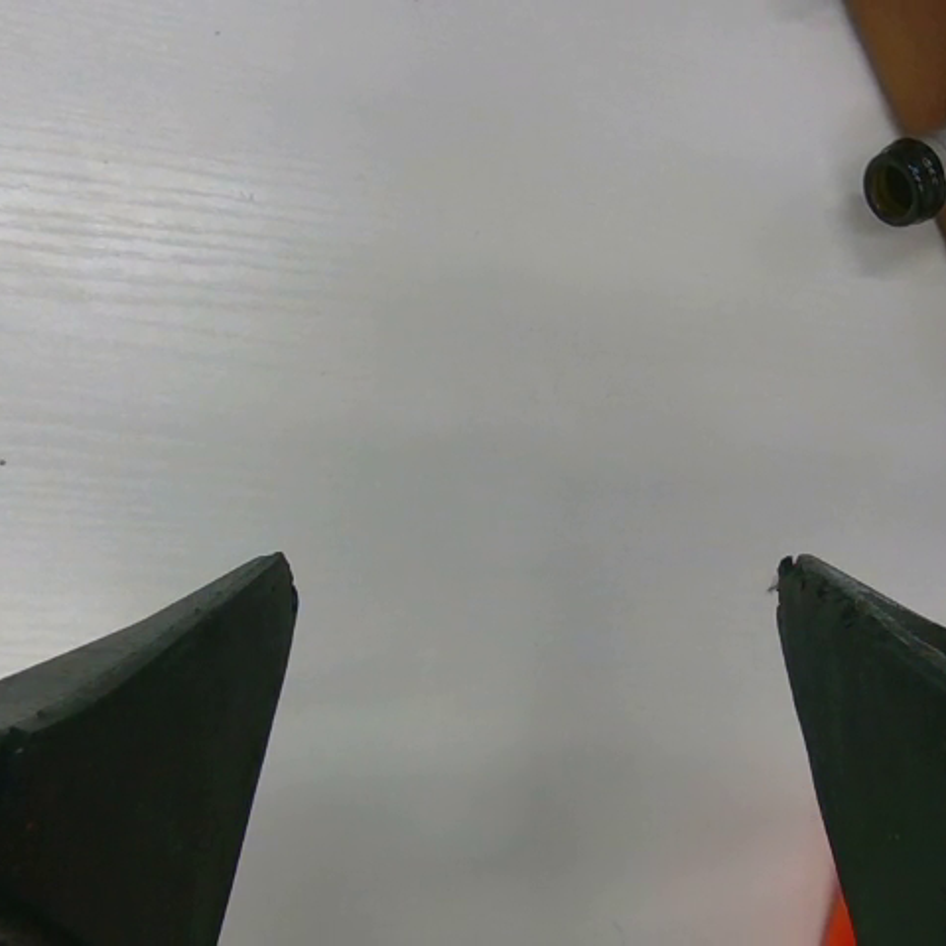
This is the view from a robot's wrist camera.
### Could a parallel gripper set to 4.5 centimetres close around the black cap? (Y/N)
Y

